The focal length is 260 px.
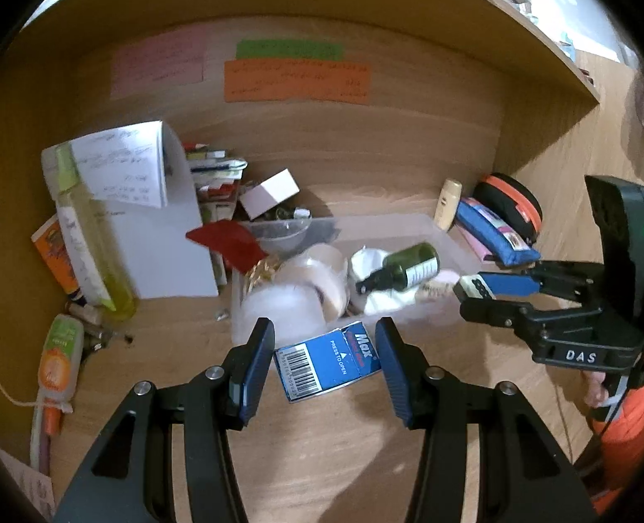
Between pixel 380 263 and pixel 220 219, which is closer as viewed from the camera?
pixel 220 219

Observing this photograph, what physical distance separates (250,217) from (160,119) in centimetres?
20.0

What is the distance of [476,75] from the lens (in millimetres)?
314

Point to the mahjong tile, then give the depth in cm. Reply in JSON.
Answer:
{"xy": [471, 286], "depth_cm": 16.9}

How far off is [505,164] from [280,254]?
483 millimetres

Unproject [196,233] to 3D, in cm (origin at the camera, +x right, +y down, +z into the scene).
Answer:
(-11.2, -2.5, 20.9)

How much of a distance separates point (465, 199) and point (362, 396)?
1.334 ft

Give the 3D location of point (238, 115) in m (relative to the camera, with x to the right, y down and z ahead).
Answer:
(-0.115, -0.200, 0.296)

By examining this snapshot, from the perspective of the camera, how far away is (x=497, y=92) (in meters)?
0.337

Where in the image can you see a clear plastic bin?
(450, 239)

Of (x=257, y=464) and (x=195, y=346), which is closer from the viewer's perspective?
(x=257, y=464)

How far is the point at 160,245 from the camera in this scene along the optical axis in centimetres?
24.2

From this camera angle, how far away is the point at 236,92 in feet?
0.903

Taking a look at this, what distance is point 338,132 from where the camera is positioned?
0.347m

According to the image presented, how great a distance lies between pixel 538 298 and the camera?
0.310 metres

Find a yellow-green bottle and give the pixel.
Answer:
(96,239)

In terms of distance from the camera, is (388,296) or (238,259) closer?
(238,259)

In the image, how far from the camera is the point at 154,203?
0.554 feet

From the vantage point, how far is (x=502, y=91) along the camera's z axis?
33.6cm

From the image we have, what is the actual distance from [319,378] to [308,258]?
0.400 feet
